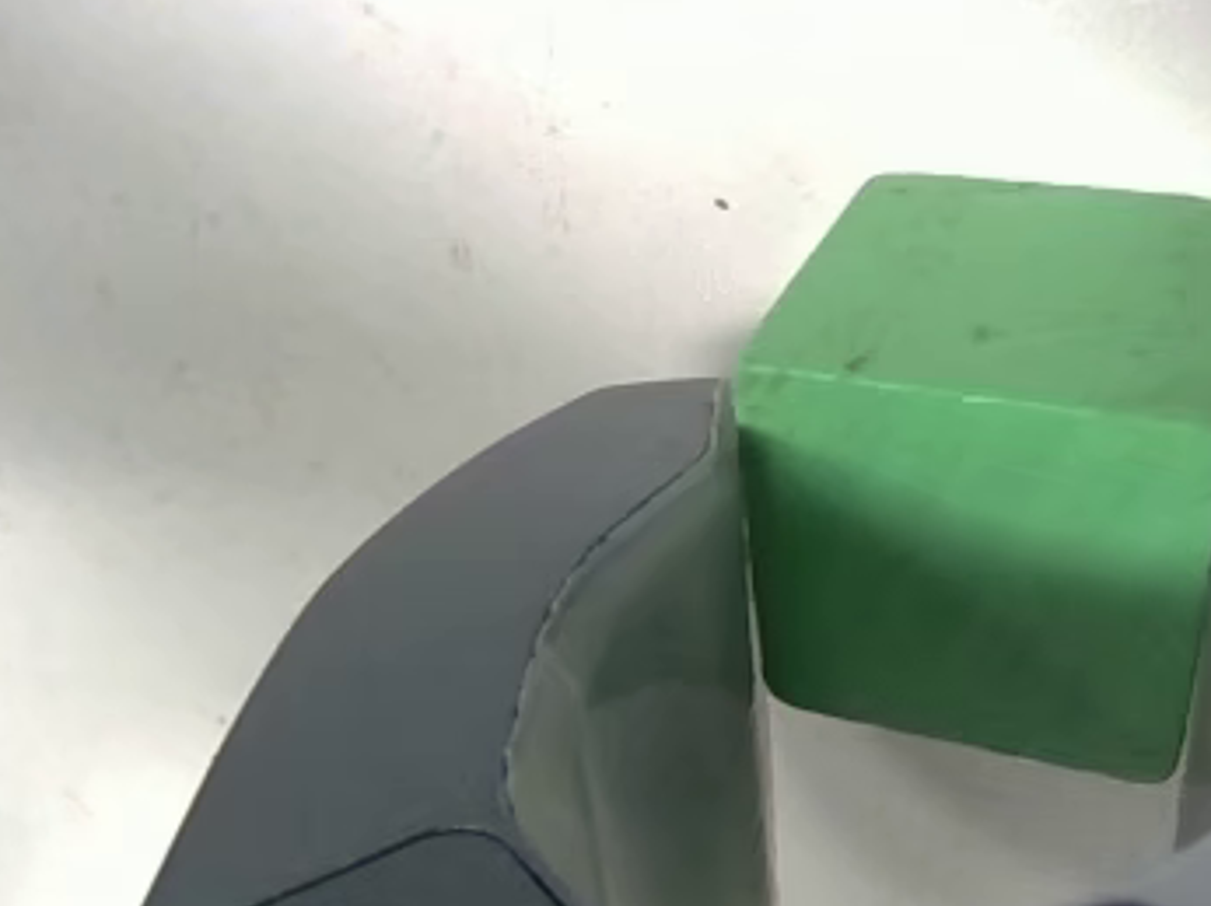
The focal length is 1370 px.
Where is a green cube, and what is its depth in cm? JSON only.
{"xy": [992, 393], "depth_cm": 10.2}
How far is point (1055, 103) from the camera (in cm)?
13.1
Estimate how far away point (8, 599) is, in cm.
26.4
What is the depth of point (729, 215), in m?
0.15
